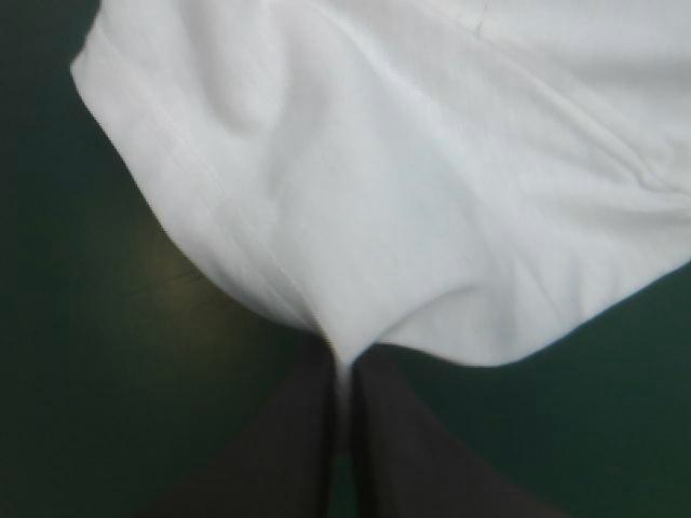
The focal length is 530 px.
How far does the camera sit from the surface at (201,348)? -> 21.9 centimetres
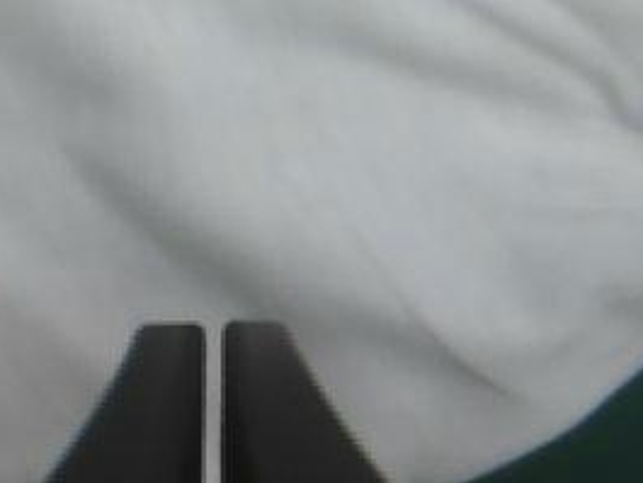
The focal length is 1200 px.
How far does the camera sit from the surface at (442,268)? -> 16.1 centimetres
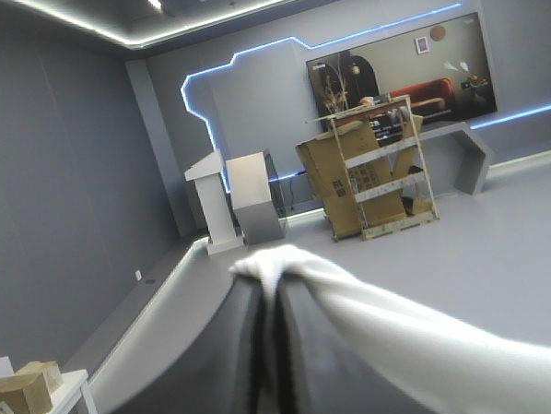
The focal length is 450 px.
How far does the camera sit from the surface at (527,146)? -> 503.4 centimetres
